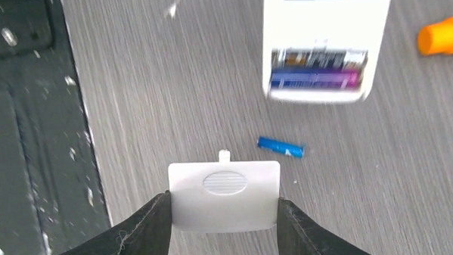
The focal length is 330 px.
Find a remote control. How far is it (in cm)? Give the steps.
Pixel: (327, 30)
Edge pixels: (262, 43), (380, 44)
Size in the image = √((380 − 262)² + (44 − 43)²) = 118 px
Real size ≈ 5.3 cm
Depth = focal length × real size ÷ size in the image = 330 × 5.3 ÷ 118 = 14.8 cm
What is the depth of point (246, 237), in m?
0.30
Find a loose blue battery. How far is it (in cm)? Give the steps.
Pixel: (280, 147)
Edge pixels: (258, 141), (304, 153)
Size in the image = √((304 − 258)² + (153 − 141)²) = 48 px
Real size ≈ 4.3 cm
Depth = focal length × real size ÷ size in the image = 330 × 4.3 ÷ 48 = 29.6 cm
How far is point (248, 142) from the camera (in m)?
0.30
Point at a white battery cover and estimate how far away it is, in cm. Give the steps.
Pixel: (226, 183)
Edge pixels: (169, 191), (279, 191)
Size in the image = 279 − 169 = 110 px
Real size ≈ 4.9 cm
Depth = focal length × real size ÷ size in the image = 330 × 4.9 ÷ 110 = 14.7 cm
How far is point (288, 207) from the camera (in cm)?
12.6
